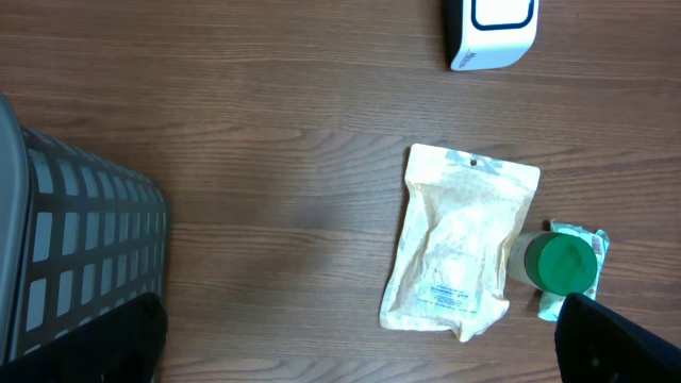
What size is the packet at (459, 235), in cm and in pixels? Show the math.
Actual size ≈ 21.7 cm
Edges: (441, 330), (476, 156)
Apparent size = √((476 − 441)² + (330 − 156)²) = 177 px
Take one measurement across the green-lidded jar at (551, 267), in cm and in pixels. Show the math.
Actual size ≈ 6.3 cm
Edges: (545, 290), (561, 233)
Apparent size = √((561 − 545)² + (290 − 233)²) = 59 px
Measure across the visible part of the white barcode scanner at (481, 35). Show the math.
Actual size ≈ 9.9 cm
Edges: (446, 35), (534, 35)
Apparent size = 534 − 446 = 88 px
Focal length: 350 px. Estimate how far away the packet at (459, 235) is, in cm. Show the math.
Distance from the camera = focal length × actual size / apparent size = 350 × 21.7 / 177 = 42.9 cm
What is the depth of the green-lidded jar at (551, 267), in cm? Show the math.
Distance from the camera = focal length × actual size / apparent size = 350 × 6.3 / 59 = 37.4 cm
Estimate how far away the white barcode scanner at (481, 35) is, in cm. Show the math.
Distance from the camera = focal length × actual size / apparent size = 350 × 9.9 / 88 = 39.4 cm
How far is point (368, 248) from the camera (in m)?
0.432
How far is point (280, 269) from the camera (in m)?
0.424
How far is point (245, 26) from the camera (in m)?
0.432
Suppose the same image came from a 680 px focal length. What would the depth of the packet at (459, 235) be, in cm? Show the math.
Distance from the camera = focal length × actual size / apparent size = 680 × 21.7 / 177 = 83.4 cm
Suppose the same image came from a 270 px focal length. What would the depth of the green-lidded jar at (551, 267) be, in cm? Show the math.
Distance from the camera = focal length × actual size / apparent size = 270 × 6.3 / 59 = 28.8 cm
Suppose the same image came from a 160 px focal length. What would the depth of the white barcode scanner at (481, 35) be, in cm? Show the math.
Distance from the camera = focal length × actual size / apparent size = 160 × 9.9 / 88 = 18.0 cm
